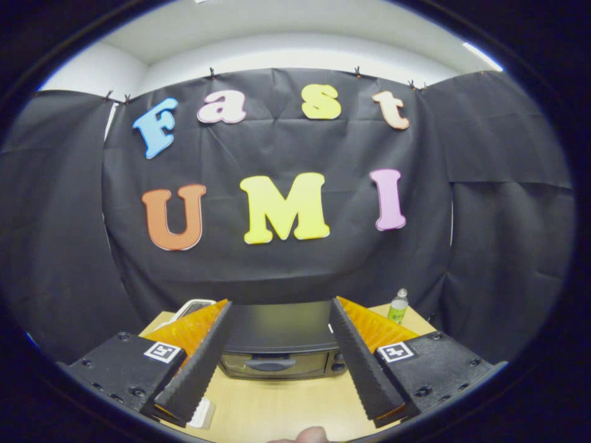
- What's the depth of the green label at column 398, row 307 in this frame?
a. 50.9 centimeters
b. 111.7 centimeters
c. 245.0 centimeters
- a
- What's the range from the camera to the spot at column 265, row 271?
a. 75.8 centimeters
b. 128.0 centimeters
- a
- What's the camera depth reading for the dark toaster oven at column 278, row 344?
a. 66.3 centimeters
b. 18.5 centimeters
c. 125.5 centimeters
d. 35.1 centimeters
- d
- How far away does the spot at column 236, row 170 sit from the point where this was shot?
a. 77.1 centimeters
b. 175.3 centimeters
c. 116.3 centimeters
- a
